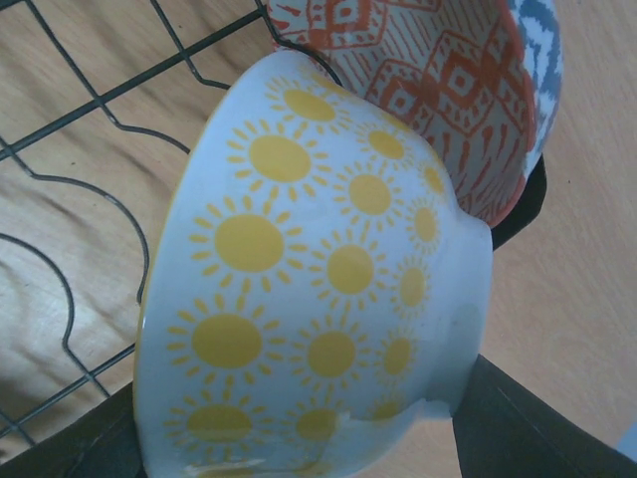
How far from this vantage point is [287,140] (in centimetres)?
7.3

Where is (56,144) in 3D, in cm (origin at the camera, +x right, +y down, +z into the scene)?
(-10.7, -3.7, 15.9)

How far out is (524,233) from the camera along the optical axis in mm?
276

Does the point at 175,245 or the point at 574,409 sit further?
the point at 574,409

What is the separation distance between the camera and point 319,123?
0.079 m

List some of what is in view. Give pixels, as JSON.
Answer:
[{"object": "rack wires", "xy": [68, 180]}]

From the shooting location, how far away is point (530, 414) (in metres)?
0.061

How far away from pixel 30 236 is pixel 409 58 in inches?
7.07

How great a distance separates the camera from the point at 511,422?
0.210ft

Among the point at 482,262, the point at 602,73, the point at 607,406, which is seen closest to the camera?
the point at 482,262

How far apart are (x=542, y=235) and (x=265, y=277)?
10.99 inches

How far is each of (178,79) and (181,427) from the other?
0.483 feet

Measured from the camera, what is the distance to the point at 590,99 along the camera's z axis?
26.4 cm

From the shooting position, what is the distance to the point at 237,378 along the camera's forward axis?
6.7cm

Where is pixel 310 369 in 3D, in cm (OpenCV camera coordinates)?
(-0.1, 2.4, 7.0)

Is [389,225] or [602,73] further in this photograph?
[602,73]

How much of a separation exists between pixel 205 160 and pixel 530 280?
0.963 ft

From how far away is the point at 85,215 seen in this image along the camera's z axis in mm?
171
